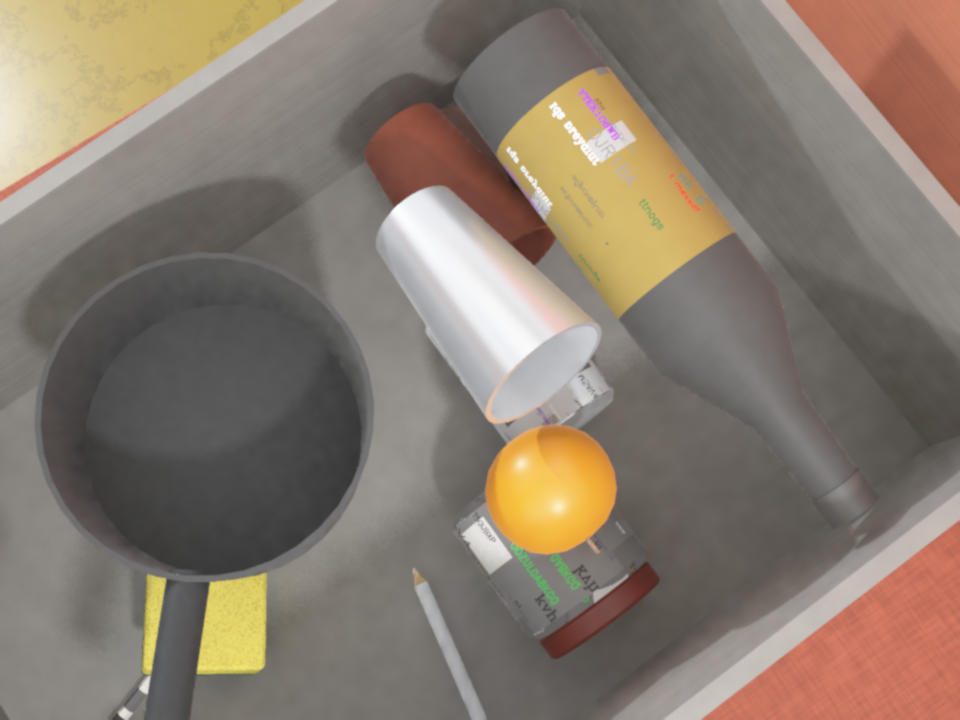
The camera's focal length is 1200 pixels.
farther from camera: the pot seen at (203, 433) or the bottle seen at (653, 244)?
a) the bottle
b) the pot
b)

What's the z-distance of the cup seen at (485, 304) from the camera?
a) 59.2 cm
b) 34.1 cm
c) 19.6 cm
a)

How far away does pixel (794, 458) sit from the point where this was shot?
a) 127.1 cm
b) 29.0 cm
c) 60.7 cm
c)

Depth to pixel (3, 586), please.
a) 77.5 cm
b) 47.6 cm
a)

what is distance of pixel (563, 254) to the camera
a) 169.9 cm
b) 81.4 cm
b)

